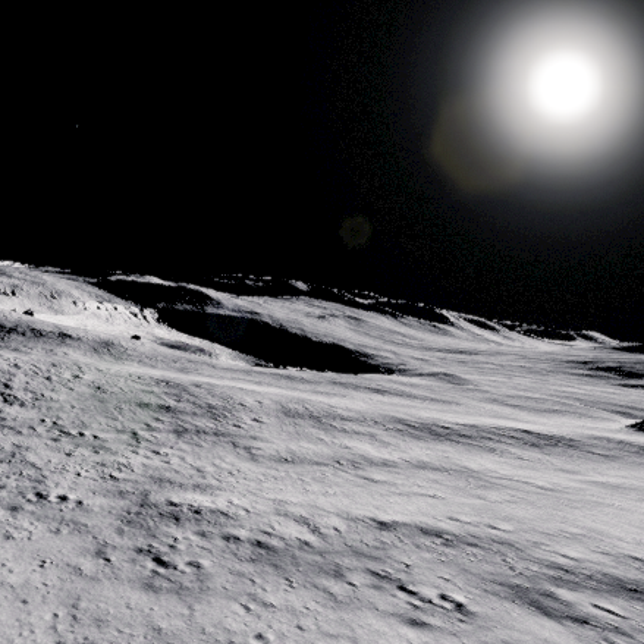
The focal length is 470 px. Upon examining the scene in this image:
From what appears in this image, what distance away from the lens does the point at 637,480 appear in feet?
124

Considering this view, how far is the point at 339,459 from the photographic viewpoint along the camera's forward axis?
33120 mm

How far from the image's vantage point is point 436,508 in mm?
23804

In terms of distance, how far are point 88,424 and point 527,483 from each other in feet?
97.6

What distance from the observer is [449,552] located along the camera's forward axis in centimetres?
1819

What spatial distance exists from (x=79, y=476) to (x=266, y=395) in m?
31.5

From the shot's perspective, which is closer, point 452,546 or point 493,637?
point 493,637

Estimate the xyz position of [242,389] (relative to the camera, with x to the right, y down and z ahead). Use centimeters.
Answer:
(-972, 801, 5715)

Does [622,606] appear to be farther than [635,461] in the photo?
No

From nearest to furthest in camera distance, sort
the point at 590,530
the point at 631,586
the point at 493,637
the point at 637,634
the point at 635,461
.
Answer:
the point at 493,637 → the point at 637,634 → the point at 631,586 → the point at 590,530 → the point at 635,461

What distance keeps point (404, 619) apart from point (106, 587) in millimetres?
8080

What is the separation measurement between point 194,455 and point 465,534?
54.9ft

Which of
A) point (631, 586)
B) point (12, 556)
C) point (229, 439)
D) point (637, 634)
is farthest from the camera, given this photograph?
point (229, 439)

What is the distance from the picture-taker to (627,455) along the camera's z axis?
4683 cm

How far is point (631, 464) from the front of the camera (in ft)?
143

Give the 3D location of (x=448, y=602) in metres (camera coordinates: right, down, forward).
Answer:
(3.50, 7.86, 14.44)

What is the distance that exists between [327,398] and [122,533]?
5043cm

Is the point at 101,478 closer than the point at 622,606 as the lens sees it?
No

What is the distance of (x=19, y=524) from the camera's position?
1756cm

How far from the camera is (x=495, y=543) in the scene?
19.5 metres

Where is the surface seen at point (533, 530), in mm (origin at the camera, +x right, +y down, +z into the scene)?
(8920, 8802, 21634)

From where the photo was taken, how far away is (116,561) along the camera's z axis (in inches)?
598

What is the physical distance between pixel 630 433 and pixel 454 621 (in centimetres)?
7281
